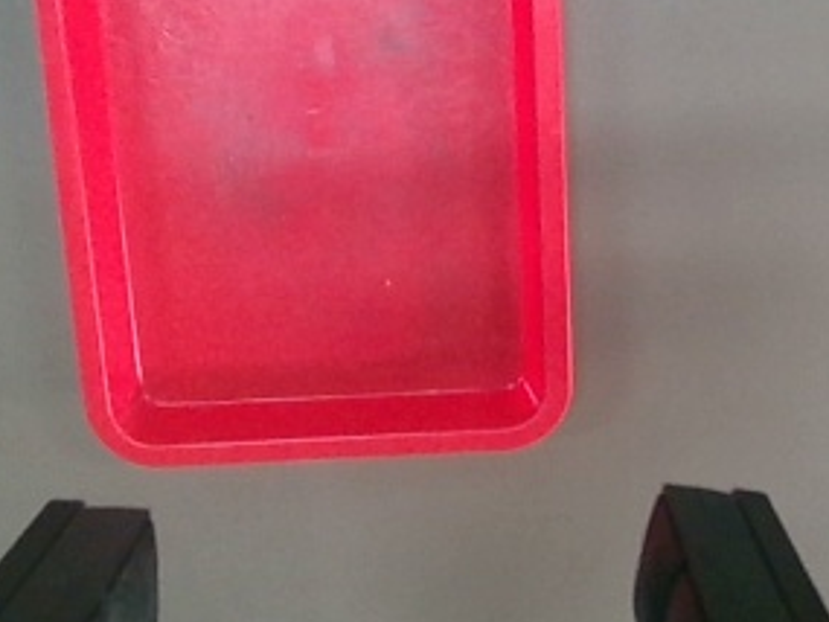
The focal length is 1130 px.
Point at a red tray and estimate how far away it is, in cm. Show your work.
Position in the image: (301, 27)
Edge pixels: (55, 157), (563, 132)
Apparent span = sqrt((563 - 55)^2 + (157 - 132)^2) = 509 px
True span: about 26.5 cm
Distance = focal length * true span / apparent span = 1130 * 26.5 / 509 = 58.8 cm
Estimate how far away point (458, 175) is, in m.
0.617
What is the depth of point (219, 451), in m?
0.619
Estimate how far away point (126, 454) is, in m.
0.617
